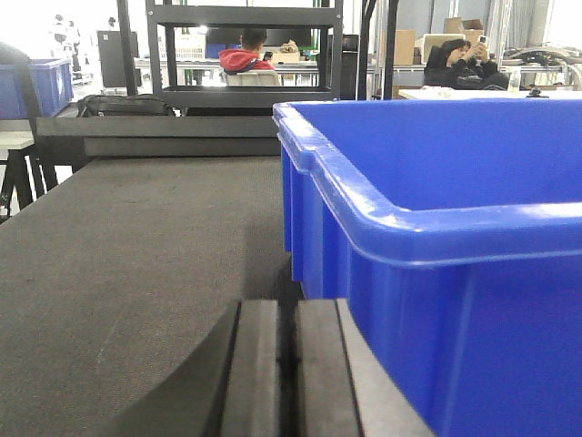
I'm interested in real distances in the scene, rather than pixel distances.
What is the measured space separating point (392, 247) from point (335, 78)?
1436mm

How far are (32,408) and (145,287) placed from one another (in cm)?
16.3

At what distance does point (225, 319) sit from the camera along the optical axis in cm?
9.5

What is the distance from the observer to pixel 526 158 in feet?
1.663

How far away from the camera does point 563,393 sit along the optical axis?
0.210m

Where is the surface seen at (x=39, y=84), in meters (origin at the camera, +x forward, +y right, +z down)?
(1.275, -0.679, -0.322)

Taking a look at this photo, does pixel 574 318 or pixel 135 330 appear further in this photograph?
pixel 135 330

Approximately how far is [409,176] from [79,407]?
0.378 meters

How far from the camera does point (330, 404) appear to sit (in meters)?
0.070

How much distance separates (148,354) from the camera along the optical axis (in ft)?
1.208

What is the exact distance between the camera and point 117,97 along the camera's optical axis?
4.117 feet

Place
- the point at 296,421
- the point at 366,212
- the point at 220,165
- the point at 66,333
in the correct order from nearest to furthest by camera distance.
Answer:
the point at 296,421
the point at 366,212
the point at 66,333
the point at 220,165

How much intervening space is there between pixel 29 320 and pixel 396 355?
0.364 meters

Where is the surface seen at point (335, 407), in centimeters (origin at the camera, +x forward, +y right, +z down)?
(6.9, 0.8, 3.2)

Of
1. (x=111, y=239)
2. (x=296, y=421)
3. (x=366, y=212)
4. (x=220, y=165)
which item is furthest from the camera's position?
(x=220, y=165)

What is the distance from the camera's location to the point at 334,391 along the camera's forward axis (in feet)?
0.239

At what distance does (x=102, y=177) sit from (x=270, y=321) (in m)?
0.803

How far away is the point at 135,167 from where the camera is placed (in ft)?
2.882

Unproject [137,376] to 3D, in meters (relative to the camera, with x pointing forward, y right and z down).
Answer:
(0.345, -0.109, 0.136)

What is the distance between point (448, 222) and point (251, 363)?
0.105 m

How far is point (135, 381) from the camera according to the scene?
1.119 feet

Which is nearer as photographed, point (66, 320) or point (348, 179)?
point (348, 179)

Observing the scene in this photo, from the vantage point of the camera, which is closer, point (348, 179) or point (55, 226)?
point (348, 179)
